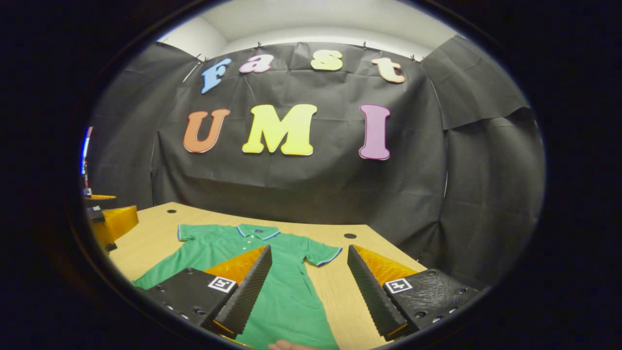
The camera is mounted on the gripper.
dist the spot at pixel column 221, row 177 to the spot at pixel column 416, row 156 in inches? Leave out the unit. 40.0
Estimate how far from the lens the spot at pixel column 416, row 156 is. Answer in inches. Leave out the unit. 26.4
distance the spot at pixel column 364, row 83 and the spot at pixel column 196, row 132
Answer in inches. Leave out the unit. 40.5
